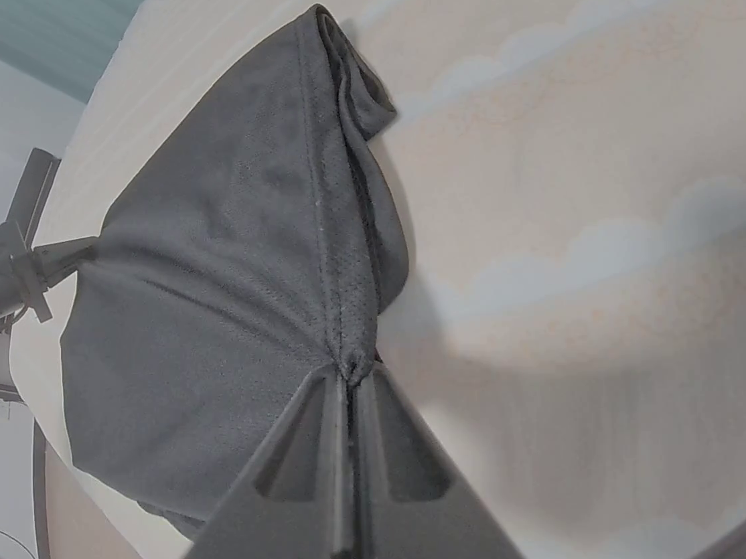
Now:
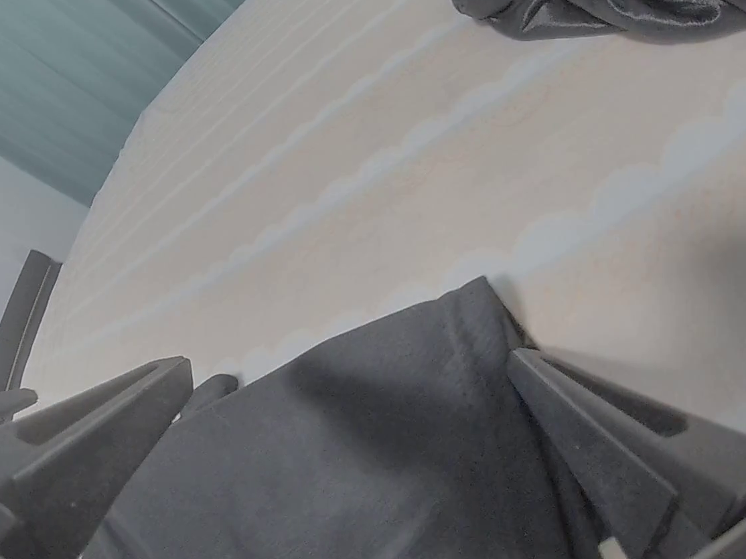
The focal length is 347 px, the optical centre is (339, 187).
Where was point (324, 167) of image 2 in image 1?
[275, 0]
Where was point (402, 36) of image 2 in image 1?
out of view
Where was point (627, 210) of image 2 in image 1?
out of view
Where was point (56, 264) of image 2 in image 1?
[56, 161]
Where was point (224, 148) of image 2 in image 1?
[211, 9]
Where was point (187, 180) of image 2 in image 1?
[181, 39]
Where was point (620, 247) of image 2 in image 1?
[412, 1]
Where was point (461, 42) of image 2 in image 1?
out of view
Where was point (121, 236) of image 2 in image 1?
[124, 99]
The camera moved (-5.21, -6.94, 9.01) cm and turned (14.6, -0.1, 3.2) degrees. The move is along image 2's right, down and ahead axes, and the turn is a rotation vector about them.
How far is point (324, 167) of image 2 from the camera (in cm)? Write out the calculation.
Match in image 1: (275, 0)
Lens distortion: too large to triangulate
Depth ≈ 21.1 cm
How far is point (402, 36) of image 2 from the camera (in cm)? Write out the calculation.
Match in image 1: out of view, so can't triangulate
Depth ≈ 23.2 cm
